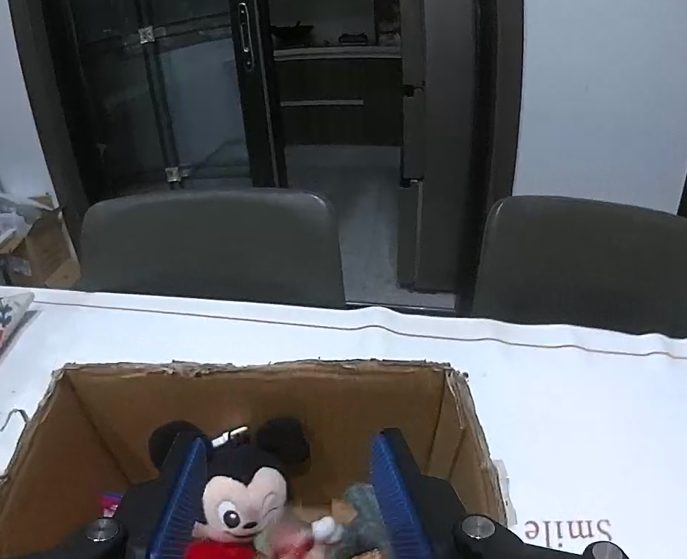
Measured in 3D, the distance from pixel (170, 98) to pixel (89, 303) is 41.5 in.
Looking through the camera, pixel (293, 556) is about 7.8 in away.
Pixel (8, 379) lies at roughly 16.9 in from the camera.
